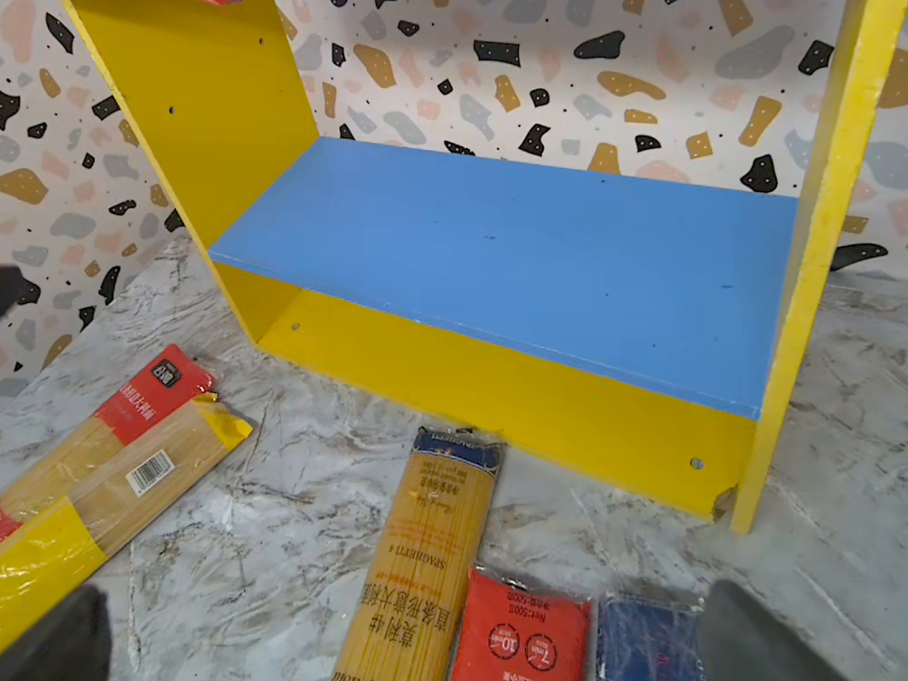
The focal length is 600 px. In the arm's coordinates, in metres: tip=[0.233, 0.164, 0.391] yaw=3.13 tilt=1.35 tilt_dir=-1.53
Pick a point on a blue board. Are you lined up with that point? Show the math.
Blue board: at (612, 274)
Spot straight below the gripper: below the picture
Gap right in the picture ≈ 0.115 m
Gap up in the picture ≈ 0.310 m
Picture right, in the arm's axes = (cos(yaw), sin(yaw)) = (cos(3.13), sin(3.13)) = (-1.000, 0.012)
Picture up, in the arm's axes = (-sin(yaw), cos(yaw)) = (-0.012, -1.000)
Move = gap right × picture right + gap up × picture up = 0.115 × (-1.000, 0.012) + 0.310 × (-0.012, -1.000) = (-0.119, -0.309) m
New position = tip + move = (0.233, 0.164) + (-0.119, -0.309) = (0.114, -0.145) m
Distance to move = √((-0.119)² + (-0.309)²) = 0.331 m
Lined up (within 0.02 m)? 0.331 ≥ 0.02, so no
